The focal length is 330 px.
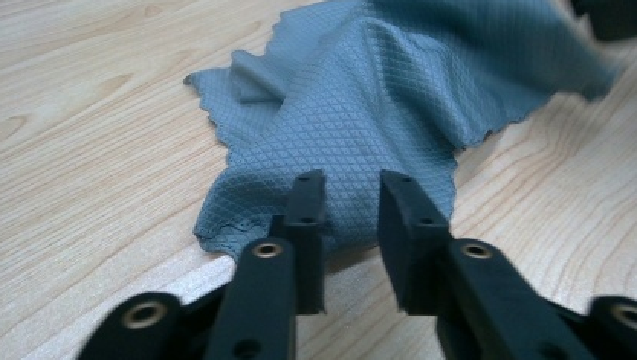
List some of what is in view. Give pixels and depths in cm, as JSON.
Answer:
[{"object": "cloth", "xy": [393, 104], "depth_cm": 13.2}]

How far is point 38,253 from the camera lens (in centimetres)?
11.8

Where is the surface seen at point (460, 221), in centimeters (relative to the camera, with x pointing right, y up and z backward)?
(5.4, -1.6, -12.5)

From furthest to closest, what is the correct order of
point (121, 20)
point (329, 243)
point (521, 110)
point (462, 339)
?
point (121, 20) → point (521, 110) → point (329, 243) → point (462, 339)

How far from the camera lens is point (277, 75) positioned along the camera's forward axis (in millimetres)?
163

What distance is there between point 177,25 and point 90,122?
8.9 centimetres

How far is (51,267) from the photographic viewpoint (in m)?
0.115

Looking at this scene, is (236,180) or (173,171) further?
(173,171)

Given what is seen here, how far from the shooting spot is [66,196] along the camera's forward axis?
13.2 cm

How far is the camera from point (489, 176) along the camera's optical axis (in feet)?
0.451

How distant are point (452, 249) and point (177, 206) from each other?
0.337 feet

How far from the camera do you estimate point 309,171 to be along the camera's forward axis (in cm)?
9.4

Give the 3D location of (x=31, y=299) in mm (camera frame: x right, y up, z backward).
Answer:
(-94, -39, -108)

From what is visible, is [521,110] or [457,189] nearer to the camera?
[457,189]

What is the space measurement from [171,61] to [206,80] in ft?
0.112

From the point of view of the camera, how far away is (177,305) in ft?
0.197

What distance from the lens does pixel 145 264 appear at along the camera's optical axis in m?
0.115

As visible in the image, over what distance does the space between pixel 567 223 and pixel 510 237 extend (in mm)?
24
